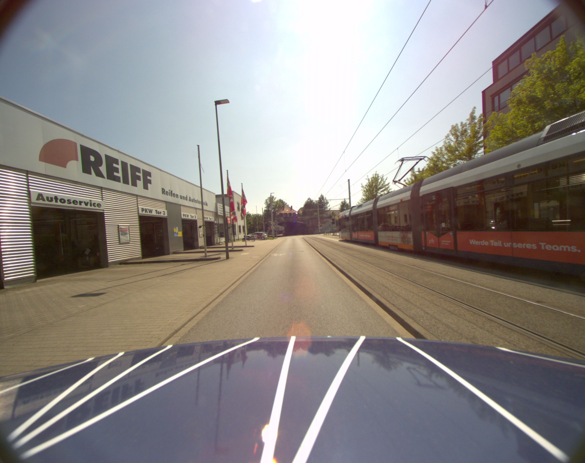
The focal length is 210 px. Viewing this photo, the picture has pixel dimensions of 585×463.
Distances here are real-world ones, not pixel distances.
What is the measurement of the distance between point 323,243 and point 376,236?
948cm

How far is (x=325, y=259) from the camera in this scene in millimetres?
11053

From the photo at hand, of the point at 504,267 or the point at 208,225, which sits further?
the point at 208,225

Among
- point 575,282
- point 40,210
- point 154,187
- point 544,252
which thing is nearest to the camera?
point 575,282

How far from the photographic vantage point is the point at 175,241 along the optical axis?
1720cm

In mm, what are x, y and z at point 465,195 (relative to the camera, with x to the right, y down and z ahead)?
(5227, -1170, 6246)

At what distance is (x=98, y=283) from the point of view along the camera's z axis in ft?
25.8

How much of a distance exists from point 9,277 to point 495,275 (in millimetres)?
15744

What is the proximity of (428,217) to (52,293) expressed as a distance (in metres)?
13.4

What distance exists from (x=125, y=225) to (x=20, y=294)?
615 cm

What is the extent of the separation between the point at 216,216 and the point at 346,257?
2071cm

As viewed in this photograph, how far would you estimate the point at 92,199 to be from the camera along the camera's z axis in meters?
10.4

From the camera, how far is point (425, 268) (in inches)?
281

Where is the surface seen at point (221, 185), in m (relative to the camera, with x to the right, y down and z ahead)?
(-4.17, -2.81, 11.89)

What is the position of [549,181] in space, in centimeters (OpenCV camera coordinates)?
(730, -149, 588)

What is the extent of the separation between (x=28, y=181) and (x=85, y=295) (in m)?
5.87

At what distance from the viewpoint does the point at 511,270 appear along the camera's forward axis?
5.02 m

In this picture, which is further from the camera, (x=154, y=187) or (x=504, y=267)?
(x=154, y=187)

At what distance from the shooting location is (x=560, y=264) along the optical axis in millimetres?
4073

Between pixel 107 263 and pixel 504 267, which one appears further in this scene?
pixel 107 263

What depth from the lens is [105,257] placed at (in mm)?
10941

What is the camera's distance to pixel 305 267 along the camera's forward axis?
9.46 meters

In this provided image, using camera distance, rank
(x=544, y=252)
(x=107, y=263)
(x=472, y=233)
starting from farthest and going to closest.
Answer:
1. (x=107, y=263)
2. (x=472, y=233)
3. (x=544, y=252)
